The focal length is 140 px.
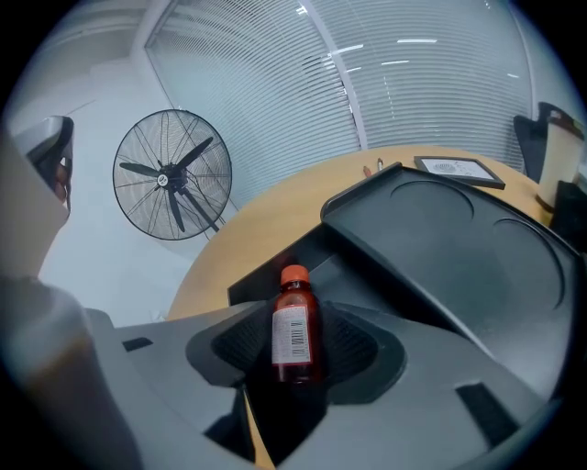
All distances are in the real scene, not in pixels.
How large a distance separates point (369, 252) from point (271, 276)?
0.100 m

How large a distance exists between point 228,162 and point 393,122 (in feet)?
2.787

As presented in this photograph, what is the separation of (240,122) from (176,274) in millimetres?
1106

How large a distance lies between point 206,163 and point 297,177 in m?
0.543

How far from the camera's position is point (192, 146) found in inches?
22.45

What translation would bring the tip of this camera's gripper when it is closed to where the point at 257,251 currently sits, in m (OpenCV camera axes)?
(-0.065, -0.020, 0.159)

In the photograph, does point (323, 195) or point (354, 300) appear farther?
point (323, 195)

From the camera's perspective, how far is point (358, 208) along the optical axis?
127 millimetres

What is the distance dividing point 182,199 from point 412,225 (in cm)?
99.9

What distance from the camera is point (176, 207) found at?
66.1cm

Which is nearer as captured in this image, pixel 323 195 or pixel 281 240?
pixel 281 240

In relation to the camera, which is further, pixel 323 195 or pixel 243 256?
pixel 323 195

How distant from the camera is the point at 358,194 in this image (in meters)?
0.138

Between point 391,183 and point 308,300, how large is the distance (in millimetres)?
156

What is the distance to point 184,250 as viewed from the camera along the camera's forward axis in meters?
0.867

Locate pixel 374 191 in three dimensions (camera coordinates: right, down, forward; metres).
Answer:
(0.089, -0.047, 0.137)

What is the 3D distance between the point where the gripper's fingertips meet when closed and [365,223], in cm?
9.3

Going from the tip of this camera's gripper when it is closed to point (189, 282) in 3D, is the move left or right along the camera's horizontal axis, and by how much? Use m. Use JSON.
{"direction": "left", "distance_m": 0.242}

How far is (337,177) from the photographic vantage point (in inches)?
15.27

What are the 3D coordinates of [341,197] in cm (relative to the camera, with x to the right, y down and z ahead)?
(4.8, -3.7, 13.5)

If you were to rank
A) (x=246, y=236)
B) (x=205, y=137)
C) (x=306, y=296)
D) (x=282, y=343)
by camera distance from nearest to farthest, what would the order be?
(x=282, y=343), (x=306, y=296), (x=246, y=236), (x=205, y=137)

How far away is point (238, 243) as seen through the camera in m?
0.315

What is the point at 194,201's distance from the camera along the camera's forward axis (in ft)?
2.416

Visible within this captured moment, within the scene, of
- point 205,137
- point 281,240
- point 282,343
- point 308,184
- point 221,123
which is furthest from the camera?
point 221,123

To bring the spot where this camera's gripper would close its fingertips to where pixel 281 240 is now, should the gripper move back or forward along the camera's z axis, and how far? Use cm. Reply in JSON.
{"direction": "forward", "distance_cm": 15.6}

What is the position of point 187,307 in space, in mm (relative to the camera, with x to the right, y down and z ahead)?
(-210, 143, 214)

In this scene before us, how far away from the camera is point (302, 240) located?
14.0 cm
